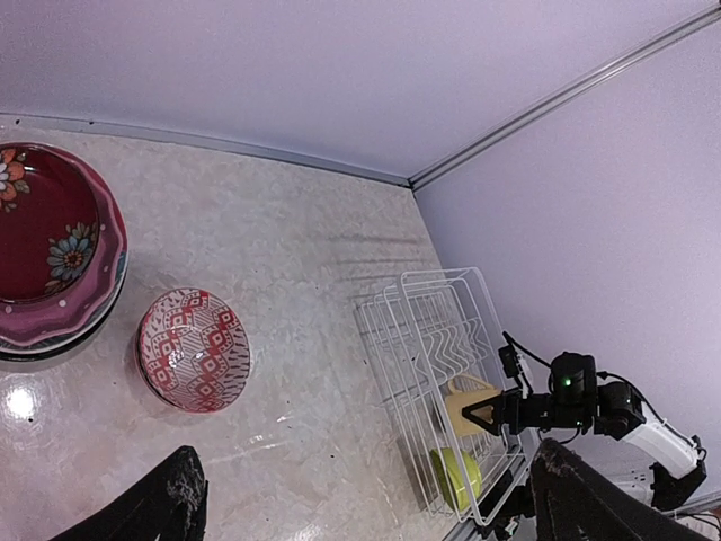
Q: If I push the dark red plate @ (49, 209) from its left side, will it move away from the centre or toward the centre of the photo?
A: toward the centre
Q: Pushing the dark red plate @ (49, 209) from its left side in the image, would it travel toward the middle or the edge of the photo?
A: the middle
